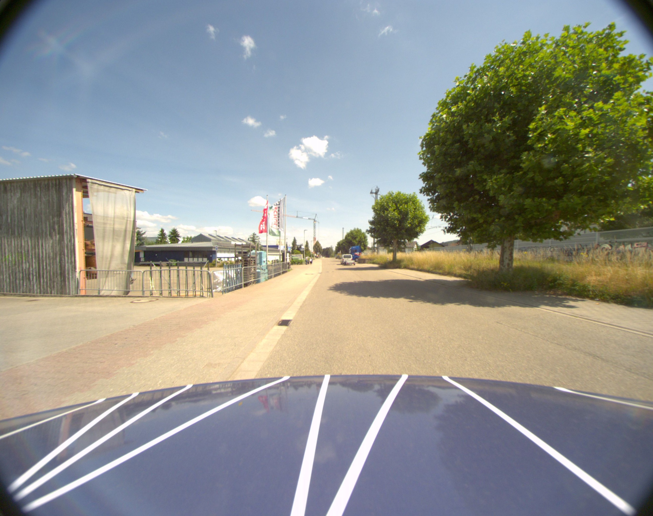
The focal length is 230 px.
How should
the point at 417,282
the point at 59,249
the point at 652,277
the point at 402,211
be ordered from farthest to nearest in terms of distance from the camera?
1. the point at 402,211
2. the point at 417,282
3. the point at 59,249
4. the point at 652,277

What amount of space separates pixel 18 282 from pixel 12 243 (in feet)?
5.50

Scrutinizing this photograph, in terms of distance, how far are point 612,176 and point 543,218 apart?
1.71 meters

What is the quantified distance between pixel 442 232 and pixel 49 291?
18.3m

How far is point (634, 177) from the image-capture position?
5853 millimetres

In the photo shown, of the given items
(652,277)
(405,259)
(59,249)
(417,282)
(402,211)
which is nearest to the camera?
(652,277)

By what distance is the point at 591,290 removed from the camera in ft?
24.1

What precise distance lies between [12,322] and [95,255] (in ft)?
13.7

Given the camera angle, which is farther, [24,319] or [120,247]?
[120,247]

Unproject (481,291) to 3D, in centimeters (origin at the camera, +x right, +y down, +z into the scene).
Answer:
(653, 131, 976)

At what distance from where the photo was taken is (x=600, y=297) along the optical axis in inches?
276

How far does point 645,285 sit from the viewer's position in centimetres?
631

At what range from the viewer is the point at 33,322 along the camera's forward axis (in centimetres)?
615

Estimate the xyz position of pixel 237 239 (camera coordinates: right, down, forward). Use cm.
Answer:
(-2566, -586, 6527)

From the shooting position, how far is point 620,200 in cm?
615

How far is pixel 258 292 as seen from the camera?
1057 cm

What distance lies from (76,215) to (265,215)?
15.7 meters

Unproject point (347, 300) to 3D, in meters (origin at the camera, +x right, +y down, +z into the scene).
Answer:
(0.76, 1.54, 8.77)

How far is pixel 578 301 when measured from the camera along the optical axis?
749 centimetres

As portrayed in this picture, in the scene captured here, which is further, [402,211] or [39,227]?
[402,211]

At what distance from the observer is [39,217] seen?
375 inches

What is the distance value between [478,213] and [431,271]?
1107 cm

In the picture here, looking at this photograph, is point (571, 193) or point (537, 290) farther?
point (537, 290)
